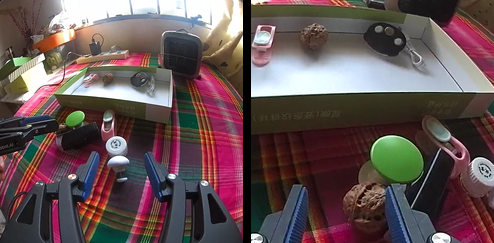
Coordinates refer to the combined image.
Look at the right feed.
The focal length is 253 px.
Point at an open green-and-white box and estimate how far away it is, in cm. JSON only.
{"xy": [358, 110], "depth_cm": 17.6}
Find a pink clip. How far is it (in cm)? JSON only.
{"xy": [263, 42], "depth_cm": 20.6}
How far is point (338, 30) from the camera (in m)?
0.280
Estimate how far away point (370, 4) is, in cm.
37.2
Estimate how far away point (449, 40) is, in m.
0.269
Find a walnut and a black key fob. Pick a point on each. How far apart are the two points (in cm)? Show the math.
Walnut: at (314, 35), depth ≈ 23.3 cm
Black key fob: at (385, 38), depth ≈ 26.4 cm
Gap in the image plane ≈ 7.5 cm
Depth gap = 26.4 - 23.3 = 3.1 cm
Straight-line distance = √(gap in the image plane² + depth gap²) = √(7.5² + 3.1²) = 8.1 cm
